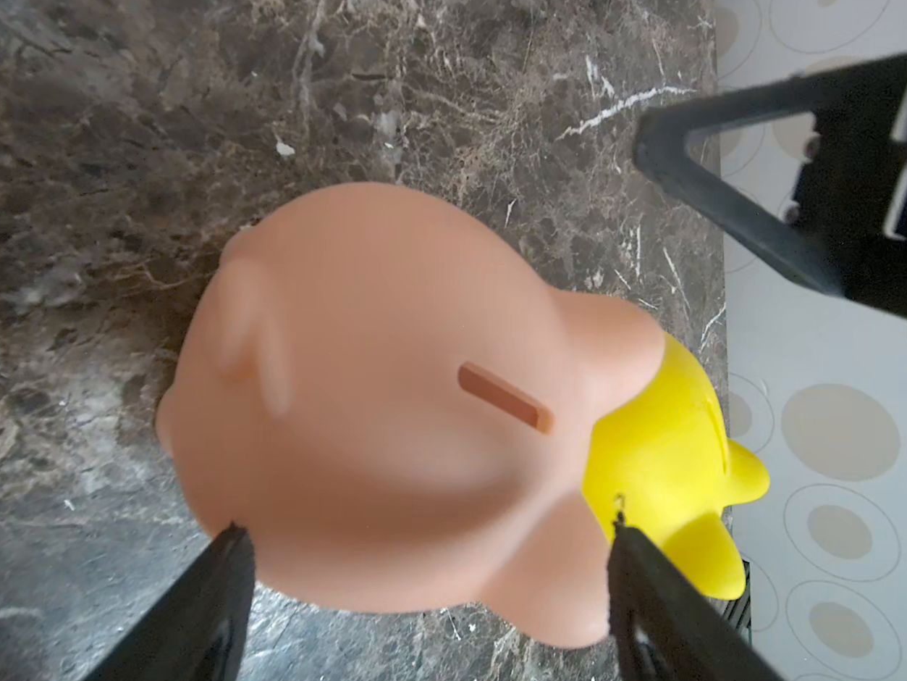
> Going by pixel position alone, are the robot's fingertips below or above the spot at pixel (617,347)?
below
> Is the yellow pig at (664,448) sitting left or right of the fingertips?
right
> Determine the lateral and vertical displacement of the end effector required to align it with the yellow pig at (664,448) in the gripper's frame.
right: 9.1 cm, down: 5.1 cm
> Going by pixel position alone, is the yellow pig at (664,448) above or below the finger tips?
above
